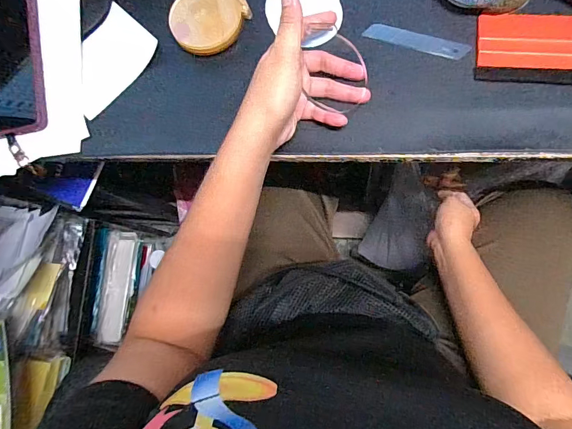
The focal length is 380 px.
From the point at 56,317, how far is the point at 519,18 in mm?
805

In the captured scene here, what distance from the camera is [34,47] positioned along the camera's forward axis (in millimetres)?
414

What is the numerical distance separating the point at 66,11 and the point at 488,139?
464 mm

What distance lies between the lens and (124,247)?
0.87m

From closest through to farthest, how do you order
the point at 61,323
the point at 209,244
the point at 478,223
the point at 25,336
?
the point at 209,244
the point at 478,223
the point at 25,336
the point at 61,323

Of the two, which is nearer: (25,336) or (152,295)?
(152,295)

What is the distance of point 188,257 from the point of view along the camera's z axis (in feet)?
1.09

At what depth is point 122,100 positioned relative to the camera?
40.3 cm

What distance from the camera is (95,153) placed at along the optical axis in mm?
408

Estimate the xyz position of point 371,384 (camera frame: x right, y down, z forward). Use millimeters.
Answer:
(72, 142, 319)

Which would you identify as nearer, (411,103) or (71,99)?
(411,103)

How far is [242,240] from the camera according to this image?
0.35 metres

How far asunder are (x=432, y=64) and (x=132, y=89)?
1.023 ft

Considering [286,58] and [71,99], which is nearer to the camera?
[286,58]

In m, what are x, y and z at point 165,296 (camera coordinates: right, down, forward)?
(-0.104, 0.071, 0.337)

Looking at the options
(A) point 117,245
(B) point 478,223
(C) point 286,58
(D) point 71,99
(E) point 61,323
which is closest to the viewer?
(C) point 286,58

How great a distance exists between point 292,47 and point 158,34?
17.9cm

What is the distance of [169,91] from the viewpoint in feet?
1.36

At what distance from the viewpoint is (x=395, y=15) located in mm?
371

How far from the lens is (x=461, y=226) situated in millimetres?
476

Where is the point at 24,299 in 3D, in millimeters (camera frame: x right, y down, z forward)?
(-400, 129, 608)

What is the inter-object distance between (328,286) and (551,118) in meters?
0.28

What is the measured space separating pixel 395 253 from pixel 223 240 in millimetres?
471
